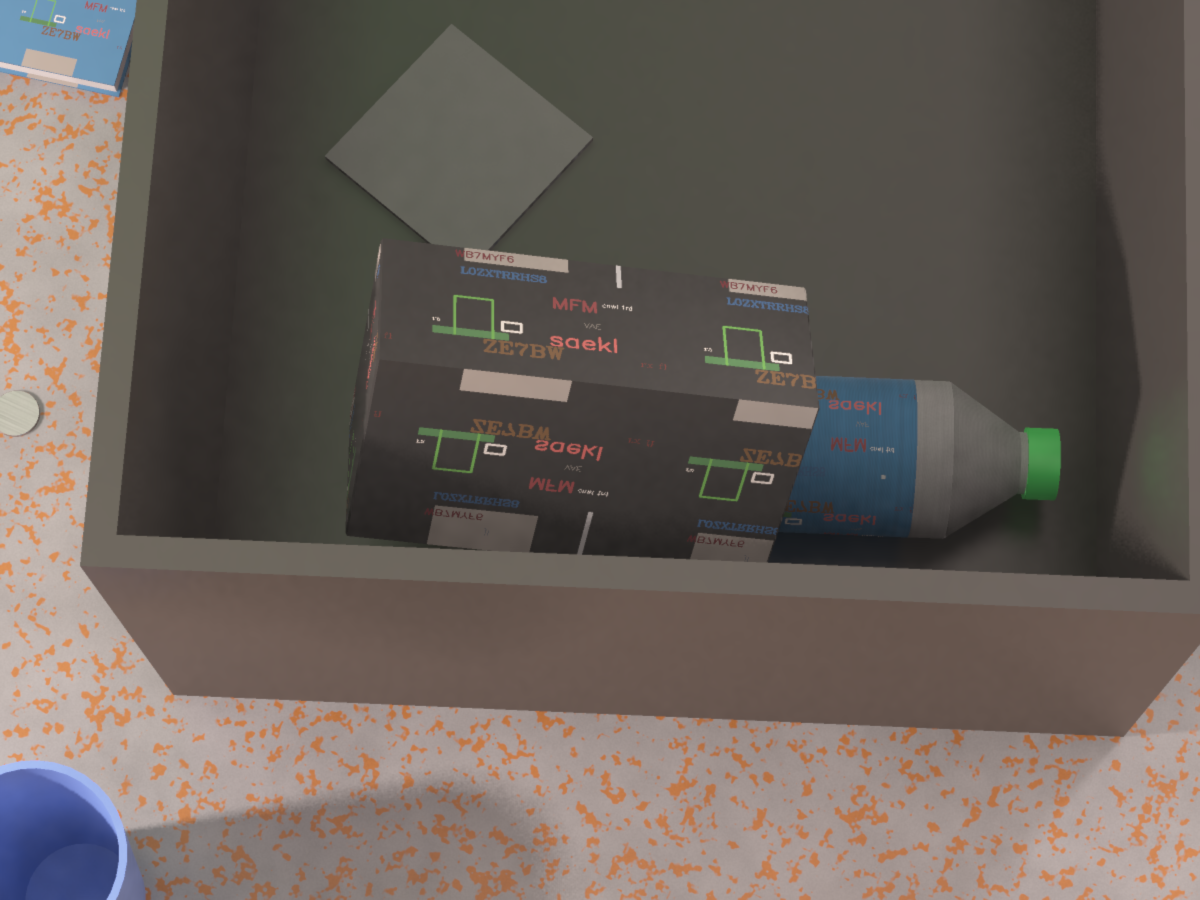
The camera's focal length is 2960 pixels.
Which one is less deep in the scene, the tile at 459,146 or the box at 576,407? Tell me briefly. The box, I think.
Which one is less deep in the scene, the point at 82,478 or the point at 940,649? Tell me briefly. The point at 940,649, I think.
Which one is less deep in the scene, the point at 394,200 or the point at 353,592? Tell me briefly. The point at 353,592, I think.
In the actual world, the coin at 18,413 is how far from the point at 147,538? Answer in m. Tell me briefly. Straight line: 0.26 metres.
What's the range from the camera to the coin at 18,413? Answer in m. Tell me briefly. 1.28 metres.
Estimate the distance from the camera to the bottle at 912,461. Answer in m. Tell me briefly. Roughly 1.20 metres from the viewpoint.
